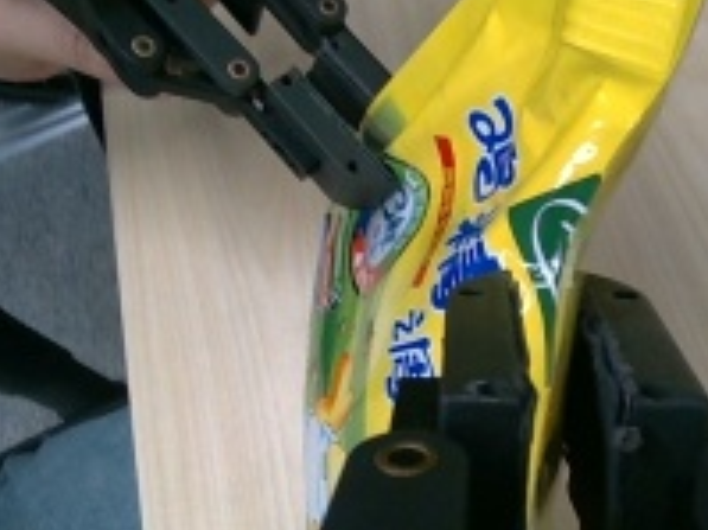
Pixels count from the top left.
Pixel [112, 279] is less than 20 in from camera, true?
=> no
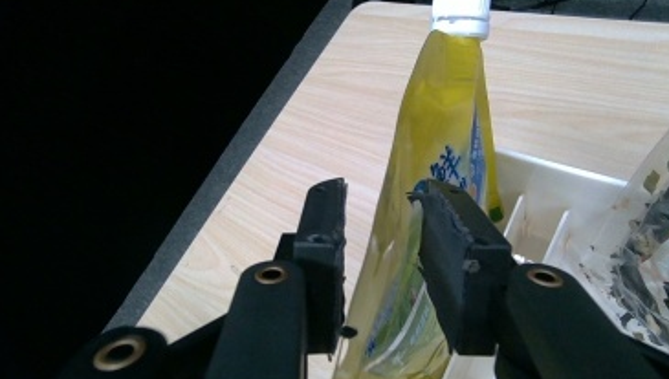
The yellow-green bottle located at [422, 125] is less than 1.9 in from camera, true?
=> no
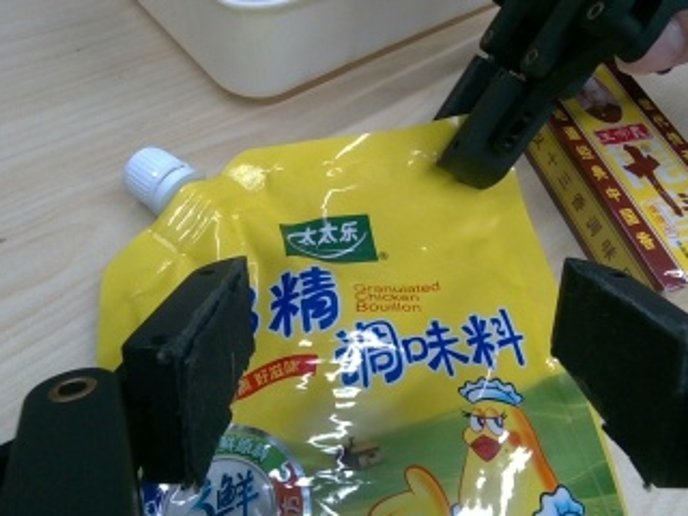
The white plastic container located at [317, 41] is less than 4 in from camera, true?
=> no
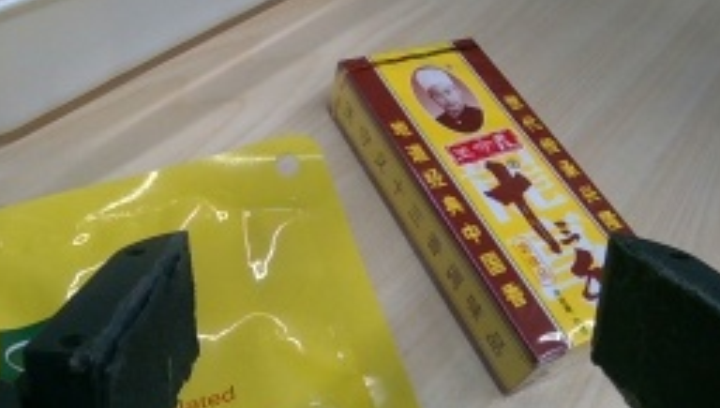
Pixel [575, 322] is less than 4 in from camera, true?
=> no
